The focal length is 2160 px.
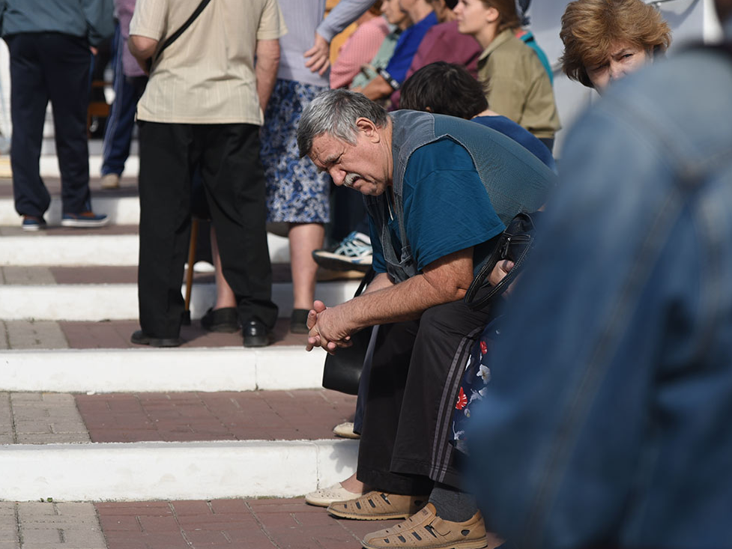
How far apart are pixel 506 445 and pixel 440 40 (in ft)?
29.1

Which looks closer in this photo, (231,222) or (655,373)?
(655,373)

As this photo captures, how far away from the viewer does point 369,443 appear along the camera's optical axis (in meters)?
7.36

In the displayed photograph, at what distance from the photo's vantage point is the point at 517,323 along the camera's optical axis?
2.24 meters

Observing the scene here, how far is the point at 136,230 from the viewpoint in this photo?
1475 centimetres

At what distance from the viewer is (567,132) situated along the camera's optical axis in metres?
2.34

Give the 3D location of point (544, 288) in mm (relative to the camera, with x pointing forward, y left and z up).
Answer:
(2173, -179, -14)

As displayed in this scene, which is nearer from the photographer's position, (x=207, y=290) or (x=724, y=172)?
(x=724, y=172)

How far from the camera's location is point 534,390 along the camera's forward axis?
7.20 ft

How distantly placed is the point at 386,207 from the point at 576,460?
499 cm

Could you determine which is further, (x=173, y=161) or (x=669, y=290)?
(x=173, y=161)

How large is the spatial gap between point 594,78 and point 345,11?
4432 mm

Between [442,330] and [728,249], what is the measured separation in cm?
465

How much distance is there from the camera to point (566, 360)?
2.14 metres

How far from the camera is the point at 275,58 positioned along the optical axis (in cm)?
1066

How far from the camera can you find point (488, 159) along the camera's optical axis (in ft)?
21.5

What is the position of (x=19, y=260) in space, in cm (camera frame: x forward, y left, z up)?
(1366, 219, 9)

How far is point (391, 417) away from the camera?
23.9 feet

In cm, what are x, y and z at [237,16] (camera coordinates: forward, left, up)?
(1026, 61, 122)

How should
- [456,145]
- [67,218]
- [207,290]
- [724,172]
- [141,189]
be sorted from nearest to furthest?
[724,172], [456,145], [141,189], [207,290], [67,218]

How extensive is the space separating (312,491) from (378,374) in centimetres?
94

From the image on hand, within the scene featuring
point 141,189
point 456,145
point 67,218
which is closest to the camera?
point 456,145

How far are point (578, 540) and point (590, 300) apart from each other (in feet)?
0.89
